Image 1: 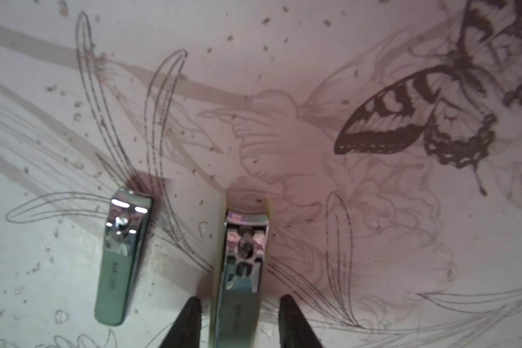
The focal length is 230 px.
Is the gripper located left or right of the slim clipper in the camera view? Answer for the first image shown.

Right

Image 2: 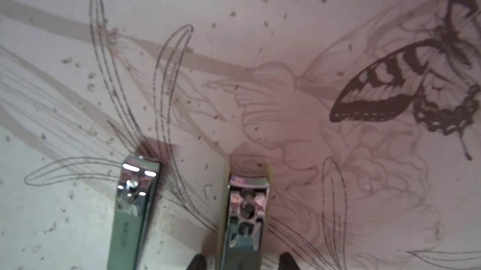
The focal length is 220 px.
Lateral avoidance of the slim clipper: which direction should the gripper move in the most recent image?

Right

